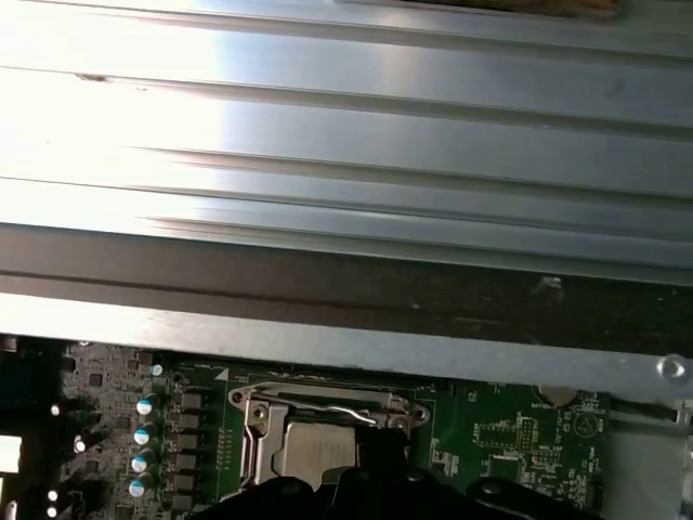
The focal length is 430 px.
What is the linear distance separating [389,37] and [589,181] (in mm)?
142

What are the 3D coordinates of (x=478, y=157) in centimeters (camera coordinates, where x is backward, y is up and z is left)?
(-24.7, 6.3, -7.6)

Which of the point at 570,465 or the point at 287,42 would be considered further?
the point at 287,42

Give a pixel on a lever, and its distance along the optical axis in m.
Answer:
(349, 411), 0.215 m

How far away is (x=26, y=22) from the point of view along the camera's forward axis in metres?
0.245

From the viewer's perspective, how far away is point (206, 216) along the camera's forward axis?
0.835ft

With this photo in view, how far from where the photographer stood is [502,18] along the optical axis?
0.241 m

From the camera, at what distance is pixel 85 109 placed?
0.822 feet

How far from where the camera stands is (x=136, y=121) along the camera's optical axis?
0.822 ft

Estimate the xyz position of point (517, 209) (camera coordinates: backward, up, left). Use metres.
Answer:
(-0.249, 0.033, -0.100)

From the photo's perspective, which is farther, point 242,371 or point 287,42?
point 287,42

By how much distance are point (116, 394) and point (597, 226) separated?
28.1cm

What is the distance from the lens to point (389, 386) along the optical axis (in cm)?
21.5

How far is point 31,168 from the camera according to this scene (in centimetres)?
25.4

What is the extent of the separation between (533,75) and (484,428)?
0.645ft

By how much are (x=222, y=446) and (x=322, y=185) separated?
152 mm

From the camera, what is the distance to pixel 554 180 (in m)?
0.246
